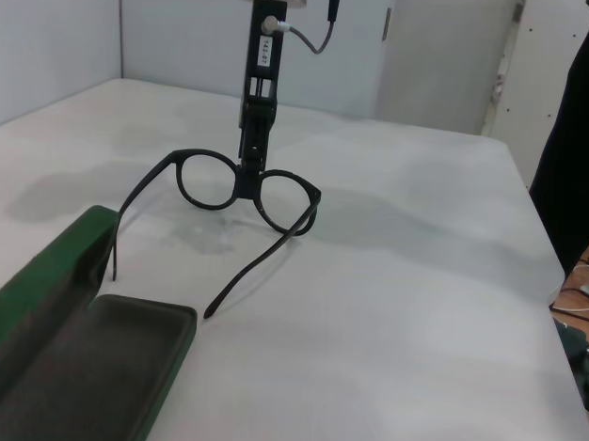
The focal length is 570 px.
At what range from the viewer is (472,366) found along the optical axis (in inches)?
14.36

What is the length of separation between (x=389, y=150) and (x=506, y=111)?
1367mm

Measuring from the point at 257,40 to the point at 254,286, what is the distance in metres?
0.17

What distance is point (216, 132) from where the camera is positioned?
2.391ft

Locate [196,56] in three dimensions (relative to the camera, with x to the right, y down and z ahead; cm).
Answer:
(-15.0, -25.1, 87.9)

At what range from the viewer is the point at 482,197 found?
62.5cm

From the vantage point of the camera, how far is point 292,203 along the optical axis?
0.56m

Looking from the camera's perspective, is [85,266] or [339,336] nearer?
[85,266]

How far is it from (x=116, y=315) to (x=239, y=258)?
4.87 inches

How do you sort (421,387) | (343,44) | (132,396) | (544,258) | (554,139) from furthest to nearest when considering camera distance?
(554,139) → (343,44) → (544,258) → (421,387) → (132,396)

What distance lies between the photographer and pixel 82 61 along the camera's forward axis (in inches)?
31.39

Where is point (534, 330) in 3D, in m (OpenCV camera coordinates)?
(0.169, 0.077, 0.408)

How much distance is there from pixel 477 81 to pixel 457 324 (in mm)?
1673

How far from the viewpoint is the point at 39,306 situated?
25.0cm

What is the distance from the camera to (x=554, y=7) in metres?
1.76

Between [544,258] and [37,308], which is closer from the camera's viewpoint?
[37,308]

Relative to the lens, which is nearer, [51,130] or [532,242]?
[532,242]

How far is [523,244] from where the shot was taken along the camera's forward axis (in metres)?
0.53

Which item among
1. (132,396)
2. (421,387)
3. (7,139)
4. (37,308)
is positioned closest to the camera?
(37,308)

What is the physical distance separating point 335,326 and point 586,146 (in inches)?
34.46

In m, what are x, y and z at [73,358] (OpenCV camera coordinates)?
(-0.121, 0.076, 0.315)

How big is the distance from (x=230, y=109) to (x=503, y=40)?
4.433ft

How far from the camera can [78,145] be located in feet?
2.07
